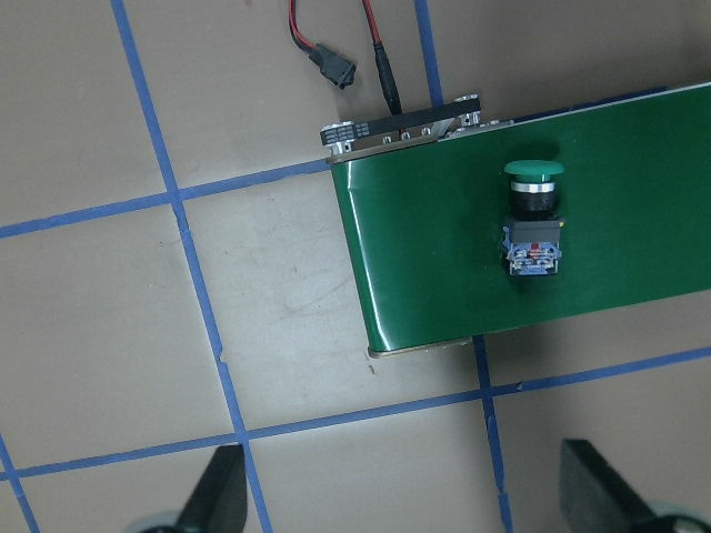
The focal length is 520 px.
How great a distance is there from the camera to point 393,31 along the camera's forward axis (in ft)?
1.363

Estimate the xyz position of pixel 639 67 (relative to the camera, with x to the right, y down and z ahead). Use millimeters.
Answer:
(229, -164, 419)

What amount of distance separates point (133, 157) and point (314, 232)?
167 millimetres

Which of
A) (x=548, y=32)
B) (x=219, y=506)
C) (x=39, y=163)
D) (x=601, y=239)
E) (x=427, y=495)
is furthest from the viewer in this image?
(x=427, y=495)

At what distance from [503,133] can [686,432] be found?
0.354 metres

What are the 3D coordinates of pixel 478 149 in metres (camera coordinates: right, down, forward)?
(0.085, -0.085, 0.367)

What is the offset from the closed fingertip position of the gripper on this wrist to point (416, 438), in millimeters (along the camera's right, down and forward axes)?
(43, 107, 339)

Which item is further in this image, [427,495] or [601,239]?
[427,495]

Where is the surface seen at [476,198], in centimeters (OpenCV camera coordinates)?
(8.6, -5.1, 37.5)

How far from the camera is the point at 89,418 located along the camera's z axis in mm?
500

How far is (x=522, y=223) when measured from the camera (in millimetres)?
356

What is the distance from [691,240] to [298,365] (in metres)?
0.339

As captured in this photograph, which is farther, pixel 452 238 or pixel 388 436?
pixel 388 436

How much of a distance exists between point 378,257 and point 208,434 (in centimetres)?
26.2

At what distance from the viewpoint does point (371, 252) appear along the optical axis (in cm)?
38.5

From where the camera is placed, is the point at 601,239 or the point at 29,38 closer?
the point at 601,239

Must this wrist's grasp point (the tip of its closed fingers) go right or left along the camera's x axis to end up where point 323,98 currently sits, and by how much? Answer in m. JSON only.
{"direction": "left", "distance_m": 0.041}

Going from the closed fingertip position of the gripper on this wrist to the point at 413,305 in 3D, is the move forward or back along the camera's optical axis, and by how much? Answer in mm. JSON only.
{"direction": "forward", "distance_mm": 233}

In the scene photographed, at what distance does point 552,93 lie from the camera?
425mm

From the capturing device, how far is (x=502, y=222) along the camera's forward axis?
0.378 metres

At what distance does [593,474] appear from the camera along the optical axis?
123 mm

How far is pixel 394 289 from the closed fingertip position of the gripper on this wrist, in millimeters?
235

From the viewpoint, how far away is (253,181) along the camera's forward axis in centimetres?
44.5

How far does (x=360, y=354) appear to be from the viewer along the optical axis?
1.575 feet

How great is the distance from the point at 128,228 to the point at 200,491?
0.386m

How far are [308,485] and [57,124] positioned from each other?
0.404m

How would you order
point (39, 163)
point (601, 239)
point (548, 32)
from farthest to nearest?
point (39, 163), point (548, 32), point (601, 239)
